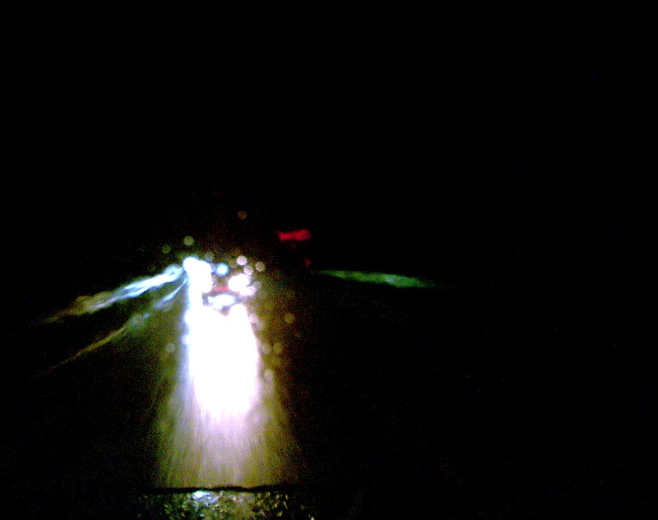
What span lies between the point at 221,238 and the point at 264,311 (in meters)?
4.74

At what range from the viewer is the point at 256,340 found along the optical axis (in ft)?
30.0

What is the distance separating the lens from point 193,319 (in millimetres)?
12144

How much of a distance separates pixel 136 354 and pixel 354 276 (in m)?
15.4

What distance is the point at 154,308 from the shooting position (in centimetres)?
1431

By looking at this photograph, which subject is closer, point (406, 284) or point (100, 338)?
point (100, 338)

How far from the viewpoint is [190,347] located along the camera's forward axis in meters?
8.35

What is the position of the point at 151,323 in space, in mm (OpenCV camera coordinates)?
(-4576, 1705, 11219)

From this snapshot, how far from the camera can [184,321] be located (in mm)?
11788

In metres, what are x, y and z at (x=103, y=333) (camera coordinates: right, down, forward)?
(-5.16, 1.73, 9.68)

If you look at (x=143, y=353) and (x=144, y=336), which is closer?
(x=143, y=353)

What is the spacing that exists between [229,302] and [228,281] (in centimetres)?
82

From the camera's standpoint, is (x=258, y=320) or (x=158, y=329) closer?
(x=158, y=329)

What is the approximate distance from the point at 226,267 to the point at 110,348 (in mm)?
9255

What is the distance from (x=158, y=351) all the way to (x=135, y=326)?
125 inches

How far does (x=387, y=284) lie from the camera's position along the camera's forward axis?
59.7 ft

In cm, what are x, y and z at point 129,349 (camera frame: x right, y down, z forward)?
(-377, 174, 811)

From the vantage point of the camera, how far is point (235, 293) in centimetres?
1739

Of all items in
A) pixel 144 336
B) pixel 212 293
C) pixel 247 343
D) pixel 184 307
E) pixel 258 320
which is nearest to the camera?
pixel 247 343

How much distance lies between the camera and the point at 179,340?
9.00 metres

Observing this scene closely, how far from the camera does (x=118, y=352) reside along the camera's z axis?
25.4 feet

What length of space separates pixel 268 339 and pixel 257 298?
8.84 m

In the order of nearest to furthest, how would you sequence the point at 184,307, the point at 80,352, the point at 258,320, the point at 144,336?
the point at 80,352 < the point at 144,336 < the point at 258,320 < the point at 184,307
